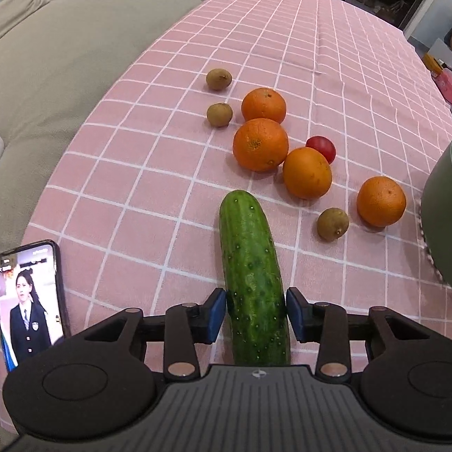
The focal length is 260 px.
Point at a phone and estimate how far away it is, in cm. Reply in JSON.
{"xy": [43, 300], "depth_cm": 13.2}
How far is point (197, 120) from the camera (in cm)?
23.1
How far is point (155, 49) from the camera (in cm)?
27.0
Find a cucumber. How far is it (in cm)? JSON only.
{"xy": [256, 305], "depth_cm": 13.7}
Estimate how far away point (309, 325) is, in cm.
10.5
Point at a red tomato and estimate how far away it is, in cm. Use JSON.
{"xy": [323, 145], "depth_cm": 22.5}
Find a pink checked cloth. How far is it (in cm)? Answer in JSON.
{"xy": [128, 204], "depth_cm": 18.6}
